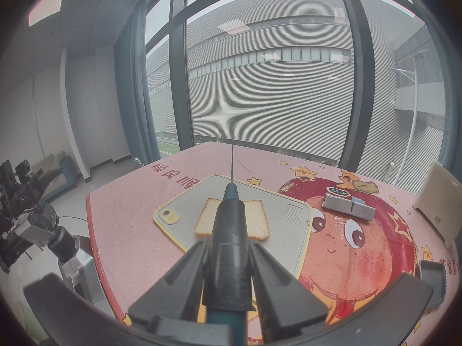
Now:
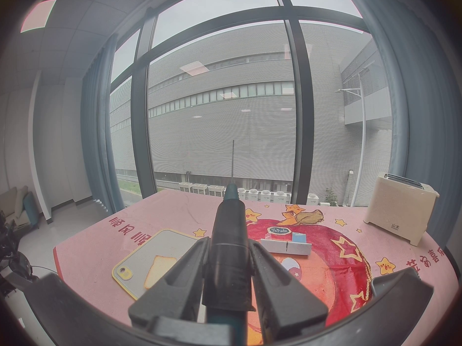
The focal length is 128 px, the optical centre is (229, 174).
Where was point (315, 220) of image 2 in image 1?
[372, 191]
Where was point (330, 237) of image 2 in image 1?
[386, 210]
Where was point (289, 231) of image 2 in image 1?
[349, 195]
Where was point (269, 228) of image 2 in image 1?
[328, 188]
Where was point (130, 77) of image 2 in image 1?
[166, 36]
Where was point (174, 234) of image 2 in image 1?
[226, 180]
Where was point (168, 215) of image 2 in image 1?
[216, 163]
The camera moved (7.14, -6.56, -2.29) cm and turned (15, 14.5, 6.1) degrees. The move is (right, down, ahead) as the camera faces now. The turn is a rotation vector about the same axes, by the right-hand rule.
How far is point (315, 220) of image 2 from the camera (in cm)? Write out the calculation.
In image 1: (372, 191)
Lens distortion: too large to triangulate
Depth: about 35.0 cm
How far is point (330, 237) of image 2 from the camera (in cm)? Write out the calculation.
In image 1: (386, 210)
Lens distortion: too large to triangulate
Depth: about 26.8 cm
